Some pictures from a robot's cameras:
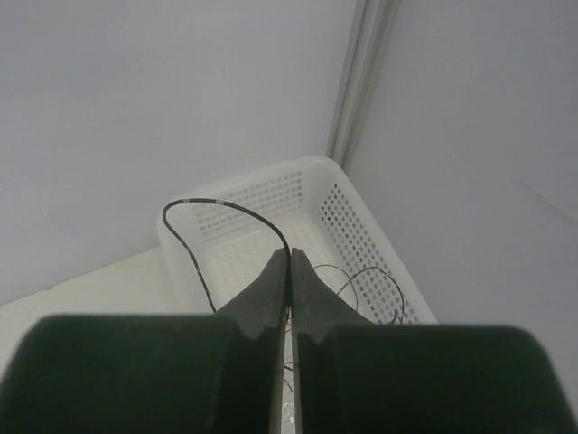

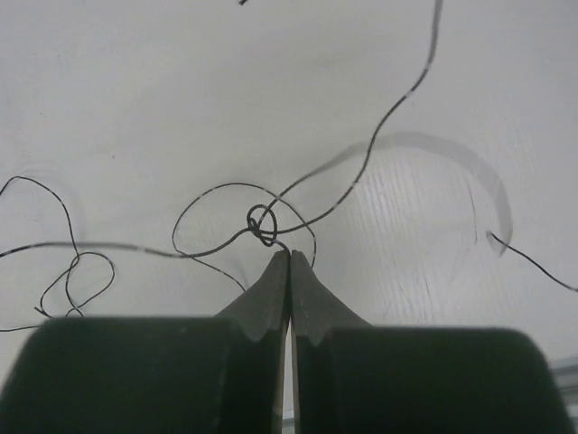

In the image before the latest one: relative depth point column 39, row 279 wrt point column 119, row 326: 46cm
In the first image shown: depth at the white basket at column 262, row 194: 57cm
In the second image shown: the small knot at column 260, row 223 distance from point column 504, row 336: 30cm
